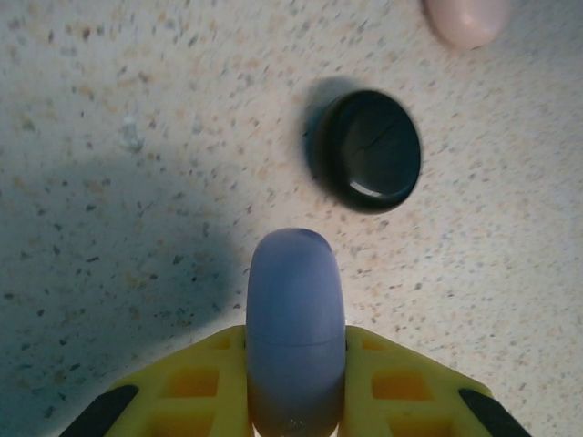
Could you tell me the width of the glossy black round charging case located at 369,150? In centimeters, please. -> 5 cm
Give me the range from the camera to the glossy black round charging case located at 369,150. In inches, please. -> 5 in
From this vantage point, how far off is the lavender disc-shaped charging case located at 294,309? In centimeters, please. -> 7 cm
